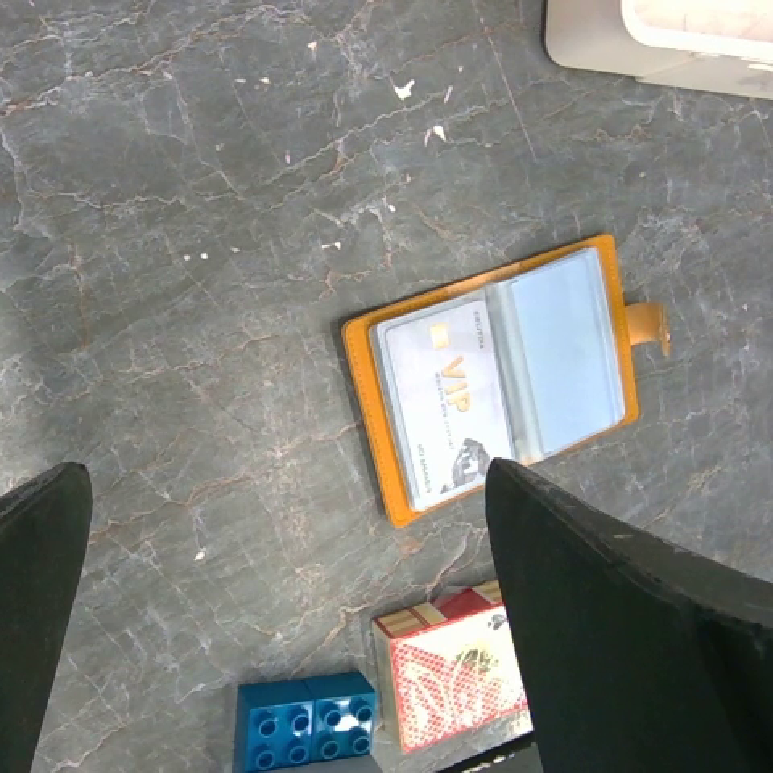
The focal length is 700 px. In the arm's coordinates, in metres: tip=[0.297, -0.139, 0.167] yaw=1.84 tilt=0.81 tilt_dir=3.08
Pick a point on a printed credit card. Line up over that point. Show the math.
Printed credit card: pixel (442, 353)
Where the gripper would land: (171, 390)
Offset right in the image ≈ 0.124 m
Offset up in the image ≈ 0.013 m
Image right, in the arm's axes = (cos(yaw), sin(yaw)) = (cos(1.84), sin(1.84)) = (-0.266, 0.964)
Image up, in the arm's axes = (-sin(yaw), cos(yaw)) = (-0.964, -0.266)
Move = offset right × image right + offset up × image up = 0.124 × (-0.266, 0.964) + 0.013 × (-0.964, -0.266) = (-0.046, 0.116) m
New position = tip + move = (0.297, -0.139) + (-0.046, 0.116) = (0.251, -0.023) m
Distance to move = √((-0.046)² + 0.116²) = 0.125 m
Lined up to begin with (within 0.02 m)? 0.125 ≥ 0.02, so no
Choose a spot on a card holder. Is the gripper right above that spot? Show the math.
Card holder: pixel (527, 330)
Where the gripper would land: (171, 390)
Offset right in the image ≈ 0.172 m
Offset up in the image ≈ 0.022 m
Image right, in the arm's axes = (cos(yaw), sin(yaw)) = (cos(1.84), sin(1.84)) = (-0.266, 0.964)
Image up, in the arm's axes = (-sin(yaw), cos(yaw)) = (-0.964, -0.266)
Move = offset right × image right + offset up × image up = 0.172 × (-0.266, 0.964) + 0.022 × (-0.964, -0.266) = (-0.067, 0.160) m
New position = tip + move = (0.297, -0.139) + (-0.067, 0.160) = (0.230, 0.021) m
Distance to move = √((-0.067)² + 0.160²) = 0.173 m
Lined up (within 0.02 m)? 0.173 ≥ 0.02, so no
